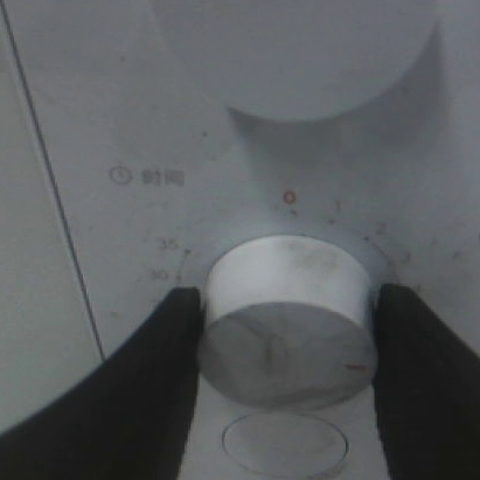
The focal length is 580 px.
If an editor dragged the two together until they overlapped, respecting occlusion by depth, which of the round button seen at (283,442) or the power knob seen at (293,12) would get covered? The round button.
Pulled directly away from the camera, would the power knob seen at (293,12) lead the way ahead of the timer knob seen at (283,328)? No.
